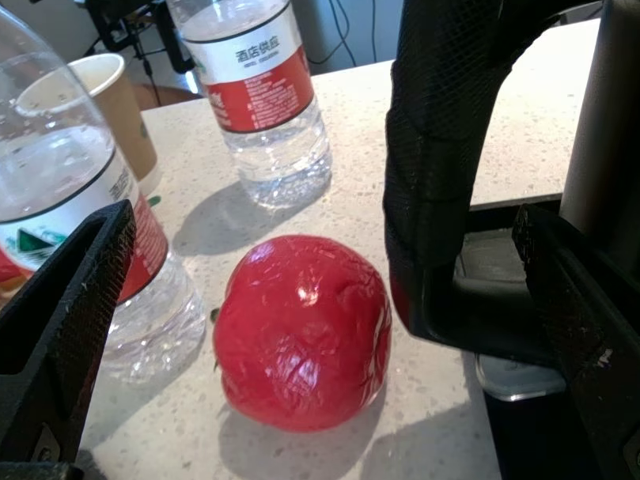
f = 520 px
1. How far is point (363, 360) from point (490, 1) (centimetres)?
13.2cm
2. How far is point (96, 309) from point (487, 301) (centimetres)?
11.3cm
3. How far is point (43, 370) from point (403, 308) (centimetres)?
10.4cm
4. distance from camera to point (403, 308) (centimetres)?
15.5cm
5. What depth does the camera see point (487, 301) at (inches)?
6.2in
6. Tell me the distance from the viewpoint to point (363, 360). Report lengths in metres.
0.191m
